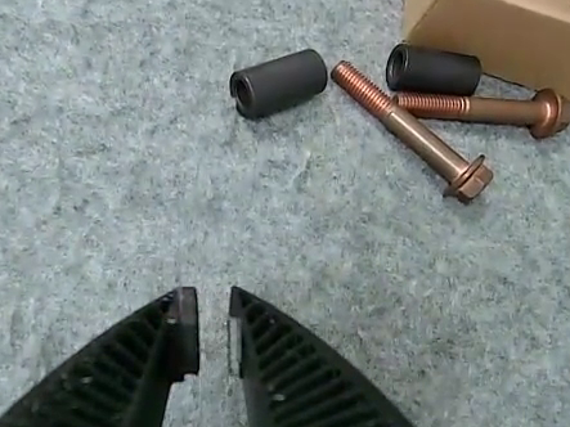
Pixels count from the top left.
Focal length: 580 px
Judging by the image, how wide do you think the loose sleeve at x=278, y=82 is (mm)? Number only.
20
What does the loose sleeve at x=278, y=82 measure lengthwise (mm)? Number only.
39
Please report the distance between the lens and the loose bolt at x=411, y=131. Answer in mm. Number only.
226
